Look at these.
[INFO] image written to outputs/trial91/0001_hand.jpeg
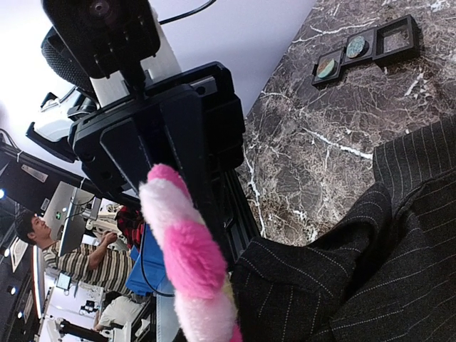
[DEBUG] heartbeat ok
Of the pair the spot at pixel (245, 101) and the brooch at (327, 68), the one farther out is the spot at pixel (245, 101).
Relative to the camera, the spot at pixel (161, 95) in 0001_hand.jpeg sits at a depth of 4.7 inches.
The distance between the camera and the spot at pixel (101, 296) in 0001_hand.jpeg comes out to 108.3 inches.
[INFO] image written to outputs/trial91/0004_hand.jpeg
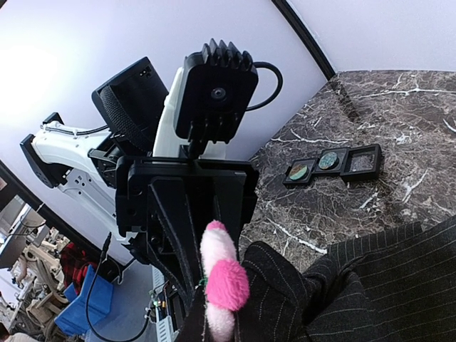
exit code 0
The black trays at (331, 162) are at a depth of 17.4 inches.
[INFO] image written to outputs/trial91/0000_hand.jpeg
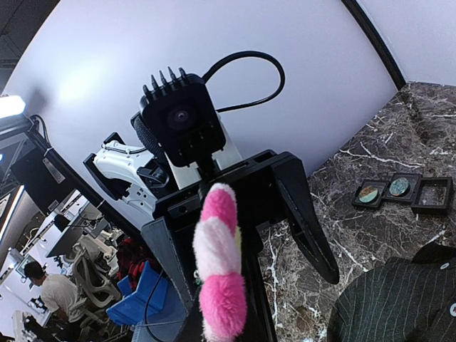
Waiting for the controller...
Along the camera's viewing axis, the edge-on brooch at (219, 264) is 2.4 inches out.
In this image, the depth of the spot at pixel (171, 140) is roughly 5.4 inches.
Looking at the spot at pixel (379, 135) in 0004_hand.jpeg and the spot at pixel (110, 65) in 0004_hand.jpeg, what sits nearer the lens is the spot at pixel (379, 135) in 0004_hand.jpeg.
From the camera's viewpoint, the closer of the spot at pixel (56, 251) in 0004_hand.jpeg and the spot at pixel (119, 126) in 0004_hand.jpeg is the spot at pixel (119, 126) in 0004_hand.jpeg.
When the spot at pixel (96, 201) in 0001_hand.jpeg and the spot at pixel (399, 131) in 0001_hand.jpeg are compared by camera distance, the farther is the spot at pixel (96, 201) in 0001_hand.jpeg.
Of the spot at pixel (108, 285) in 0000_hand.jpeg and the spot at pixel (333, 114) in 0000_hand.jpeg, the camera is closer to the spot at pixel (333, 114) in 0000_hand.jpeg.
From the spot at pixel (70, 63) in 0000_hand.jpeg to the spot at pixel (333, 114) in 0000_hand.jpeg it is 31.1 inches.
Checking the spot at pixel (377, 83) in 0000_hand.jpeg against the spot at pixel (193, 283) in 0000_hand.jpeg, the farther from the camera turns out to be the spot at pixel (377, 83) in 0000_hand.jpeg.
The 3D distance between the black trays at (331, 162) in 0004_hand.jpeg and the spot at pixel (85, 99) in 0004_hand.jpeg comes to 25.3 inches.
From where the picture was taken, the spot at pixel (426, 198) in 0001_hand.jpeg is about 5.4 inches away.
